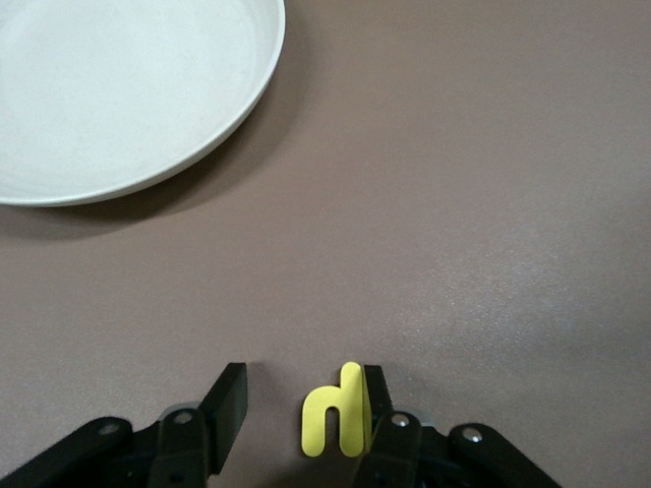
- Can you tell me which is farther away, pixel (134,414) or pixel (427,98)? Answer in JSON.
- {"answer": "pixel (427,98)"}
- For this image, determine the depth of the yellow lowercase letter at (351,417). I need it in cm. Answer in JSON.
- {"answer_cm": 14.9}
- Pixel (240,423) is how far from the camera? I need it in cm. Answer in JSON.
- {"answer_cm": 15.2}
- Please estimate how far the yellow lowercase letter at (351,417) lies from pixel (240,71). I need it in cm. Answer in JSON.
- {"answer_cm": 18.1}
